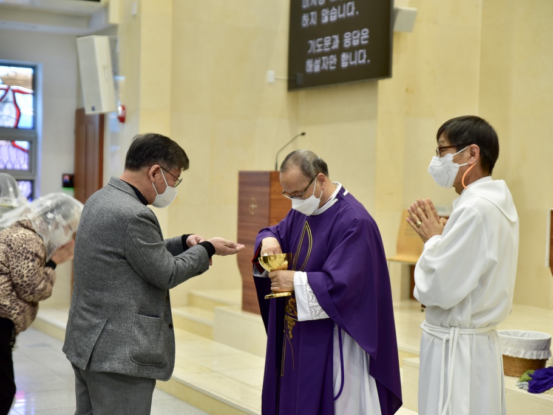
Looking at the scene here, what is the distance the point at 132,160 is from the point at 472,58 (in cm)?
602

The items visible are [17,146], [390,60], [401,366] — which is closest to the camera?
[401,366]

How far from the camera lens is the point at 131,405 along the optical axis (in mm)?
2751

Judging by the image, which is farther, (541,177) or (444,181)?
(541,177)

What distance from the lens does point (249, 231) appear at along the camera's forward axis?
7.03 metres

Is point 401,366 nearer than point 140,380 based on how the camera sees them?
No

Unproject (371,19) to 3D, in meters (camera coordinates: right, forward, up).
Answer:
(0.95, 7.25, 1.87)

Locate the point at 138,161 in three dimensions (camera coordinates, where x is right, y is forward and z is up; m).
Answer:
(-0.54, 2.83, 0.18)

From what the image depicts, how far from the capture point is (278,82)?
8852 millimetres

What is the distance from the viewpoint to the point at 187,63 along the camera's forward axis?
8485 millimetres

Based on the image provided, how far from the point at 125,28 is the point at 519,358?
6.11 meters

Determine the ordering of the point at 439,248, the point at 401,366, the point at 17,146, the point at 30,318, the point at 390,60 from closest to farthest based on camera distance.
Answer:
the point at 439,248 → the point at 30,318 → the point at 401,366 → the point at 390,60 → the point at 17,146

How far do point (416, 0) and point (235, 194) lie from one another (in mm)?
3056

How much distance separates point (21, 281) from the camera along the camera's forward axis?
361 centimetres

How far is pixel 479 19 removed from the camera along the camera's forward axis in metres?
8.01

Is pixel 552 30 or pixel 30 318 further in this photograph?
pixel 552 30

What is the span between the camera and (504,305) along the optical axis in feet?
9.02

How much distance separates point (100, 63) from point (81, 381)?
625 cm

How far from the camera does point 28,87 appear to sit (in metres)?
9.72

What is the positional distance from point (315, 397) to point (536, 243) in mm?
5104

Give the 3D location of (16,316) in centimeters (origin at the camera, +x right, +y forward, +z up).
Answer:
(-132, 370, -55)

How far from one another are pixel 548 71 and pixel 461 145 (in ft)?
17.1

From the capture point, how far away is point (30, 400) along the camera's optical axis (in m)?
5.46
